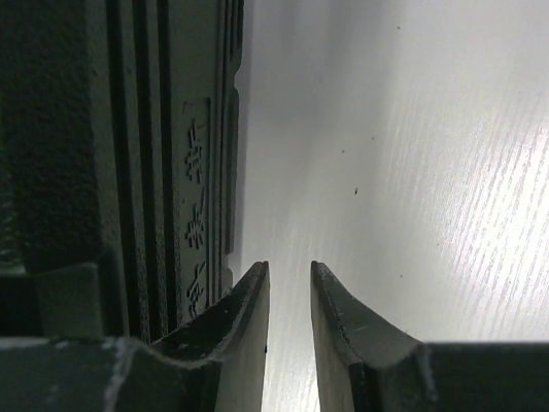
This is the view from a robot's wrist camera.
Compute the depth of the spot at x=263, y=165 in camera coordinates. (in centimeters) Close to 22.0 cm.
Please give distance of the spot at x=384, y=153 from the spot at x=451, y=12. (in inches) I'd say 2.6 in.
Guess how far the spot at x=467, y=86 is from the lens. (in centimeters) 17.6 cm from the camera.
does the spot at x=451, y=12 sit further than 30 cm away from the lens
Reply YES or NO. NO
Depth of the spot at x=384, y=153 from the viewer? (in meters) The camera is 0.196 m from the spot at x=384, y=153.
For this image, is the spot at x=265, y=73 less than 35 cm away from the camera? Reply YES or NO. YES
